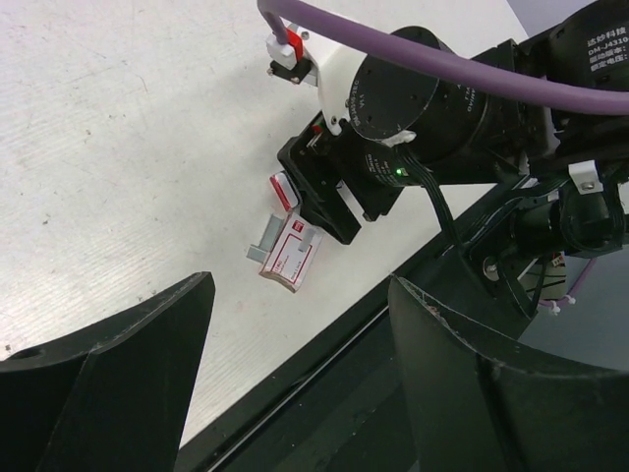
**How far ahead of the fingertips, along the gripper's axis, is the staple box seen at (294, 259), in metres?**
0.145

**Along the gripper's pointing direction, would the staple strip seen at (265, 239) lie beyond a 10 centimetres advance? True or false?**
true

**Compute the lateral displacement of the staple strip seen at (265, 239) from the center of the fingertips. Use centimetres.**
left by 4.2

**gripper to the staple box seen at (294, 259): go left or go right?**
left

